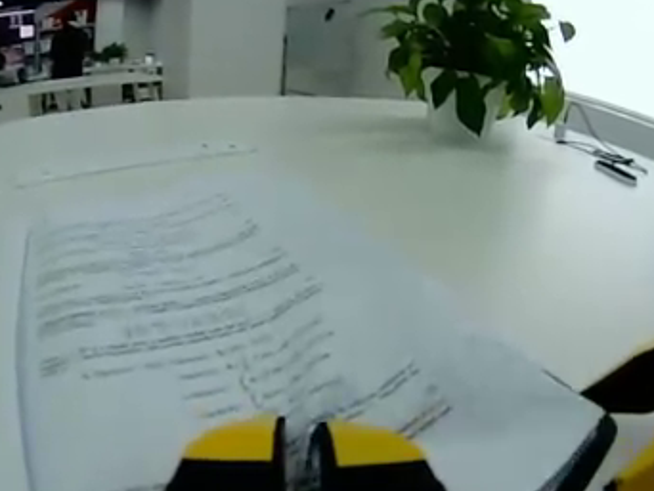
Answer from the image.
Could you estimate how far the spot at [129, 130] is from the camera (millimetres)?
569 millimetres, roughly.
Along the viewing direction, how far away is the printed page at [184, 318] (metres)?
Close to 0.163 metres.
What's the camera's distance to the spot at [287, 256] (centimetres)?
Roughly 22.1 centimetres from the viewpoint.
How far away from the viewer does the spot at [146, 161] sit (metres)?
The camera is 0.410 metres from the spot at [146, 161].
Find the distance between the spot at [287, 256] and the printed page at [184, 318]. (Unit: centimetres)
Approximately 7.4 centimetres.
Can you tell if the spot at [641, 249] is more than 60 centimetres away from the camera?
no
